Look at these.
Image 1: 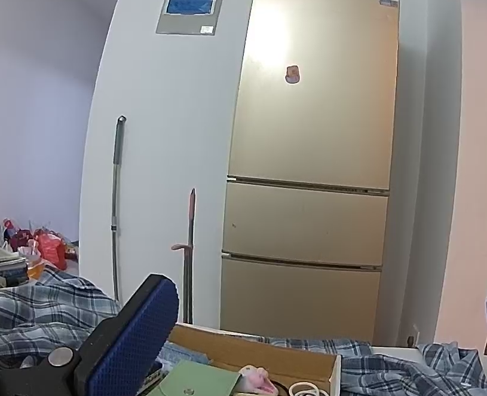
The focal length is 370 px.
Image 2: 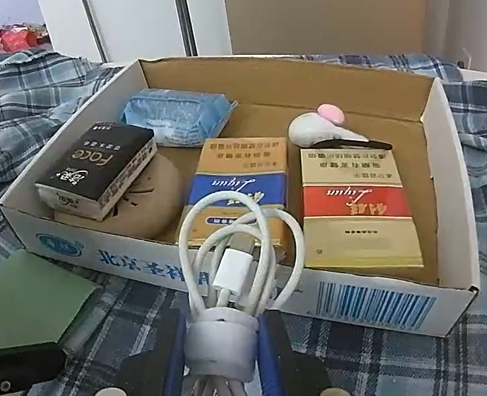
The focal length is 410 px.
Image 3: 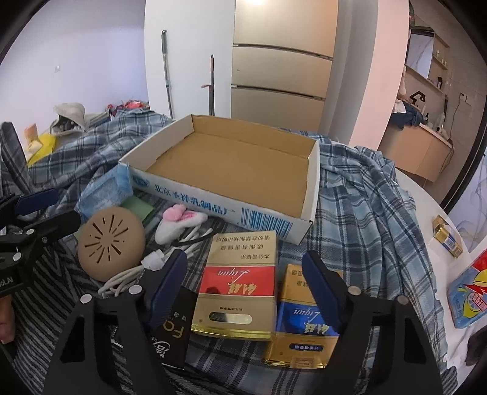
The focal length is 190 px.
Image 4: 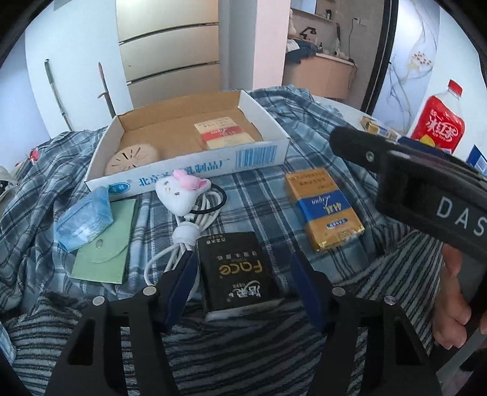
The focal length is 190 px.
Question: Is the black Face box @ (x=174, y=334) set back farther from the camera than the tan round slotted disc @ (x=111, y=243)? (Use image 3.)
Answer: no

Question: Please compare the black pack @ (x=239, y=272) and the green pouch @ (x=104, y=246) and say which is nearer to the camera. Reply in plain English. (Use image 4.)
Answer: Weighing the black pack @ (x=239, y=272) against the green pouch @ (x=104, y=246) for camera distance, the nearer is the black pack.

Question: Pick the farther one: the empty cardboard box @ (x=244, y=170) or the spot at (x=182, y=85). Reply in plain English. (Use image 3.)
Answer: Comparing how far the empty cardboard box @ (x=244, y=170) and the spot at (x=182, y=85) are from the camera, the farther is the spot at (x=182, y=85).

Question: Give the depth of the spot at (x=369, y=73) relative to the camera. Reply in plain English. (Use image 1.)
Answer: The spot at (x=369, y=73) lies at roughly 1.10 m from the camera.

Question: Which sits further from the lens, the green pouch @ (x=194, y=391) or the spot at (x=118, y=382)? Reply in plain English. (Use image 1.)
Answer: Of the spot at (x=118, y=382) and the green pouch @ (x=194, y=391), the one farther from the camera is the green pouch @ (x=194, y=391).

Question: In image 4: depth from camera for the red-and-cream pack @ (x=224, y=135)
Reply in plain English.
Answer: The camera sees the red-and-cream pack @ (x=224, y=135) at a depth of 0.22 m.

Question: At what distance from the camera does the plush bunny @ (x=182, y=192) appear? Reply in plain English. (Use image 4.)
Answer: Looking through the camera, the plush bunny @ (x=182, y=192) is about 0.16 m away.

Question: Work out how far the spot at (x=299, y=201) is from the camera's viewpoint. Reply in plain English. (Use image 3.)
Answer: Relative to the camera, the spot at (x=299, y=201) sits at a depth of 0.23 m.

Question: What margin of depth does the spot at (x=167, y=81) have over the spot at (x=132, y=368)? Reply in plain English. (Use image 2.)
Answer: Depth-wise, the spot at (x=167, y=81) exceeds the spot at (x=132, y=368) by 0.24 m.

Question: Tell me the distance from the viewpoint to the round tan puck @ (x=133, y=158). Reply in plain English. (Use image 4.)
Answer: Looking through the camera, the round tan puck @ (x=133, y=158) is about 0.21 m away.

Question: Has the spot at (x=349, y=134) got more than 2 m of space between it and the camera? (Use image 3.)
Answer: no

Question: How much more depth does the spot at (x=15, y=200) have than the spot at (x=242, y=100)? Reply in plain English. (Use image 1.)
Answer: Relative to the spot at (x=242, y=100), the spot at (x=15, y=200) is further back by 1.61 m.

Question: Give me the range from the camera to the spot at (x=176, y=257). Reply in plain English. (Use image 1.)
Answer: The spot at (x=176, y=257) sits 1.78 m from the camera.

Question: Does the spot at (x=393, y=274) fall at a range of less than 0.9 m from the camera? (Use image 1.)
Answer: no

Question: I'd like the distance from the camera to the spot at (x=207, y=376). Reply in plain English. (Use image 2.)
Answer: Judging by eye, the spot at (x=207, y=376) is 0.11 m from the camera.

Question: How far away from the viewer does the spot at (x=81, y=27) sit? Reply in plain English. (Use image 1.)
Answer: The photo places the spot at (x=81, y=27) at a depth of 3.16 m.

